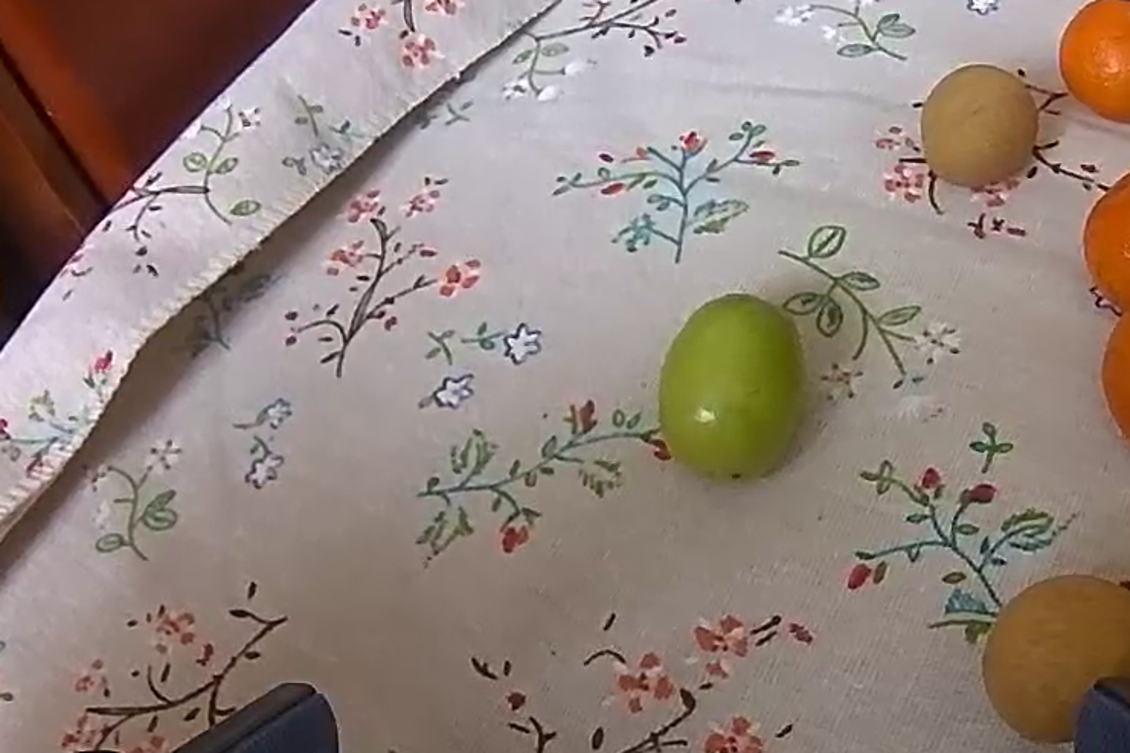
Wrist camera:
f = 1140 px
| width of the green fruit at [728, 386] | 0.027 m |
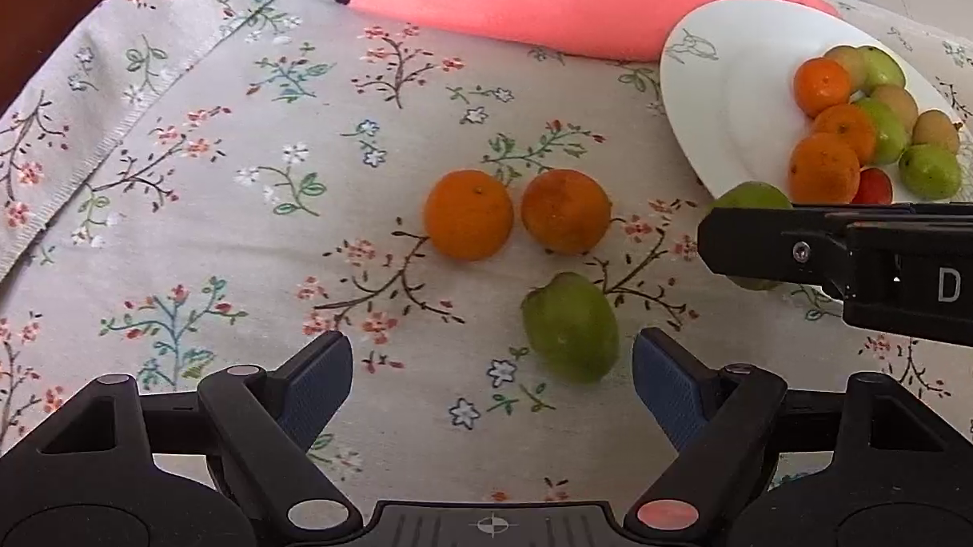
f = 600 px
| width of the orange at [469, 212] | 0.030 m |
